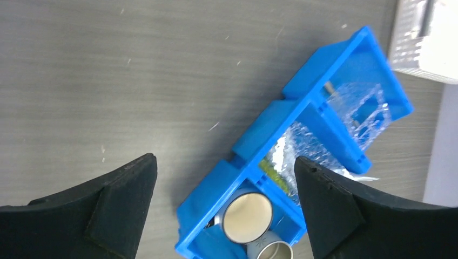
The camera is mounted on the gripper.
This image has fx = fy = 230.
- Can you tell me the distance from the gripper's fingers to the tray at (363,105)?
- 16.4 inches
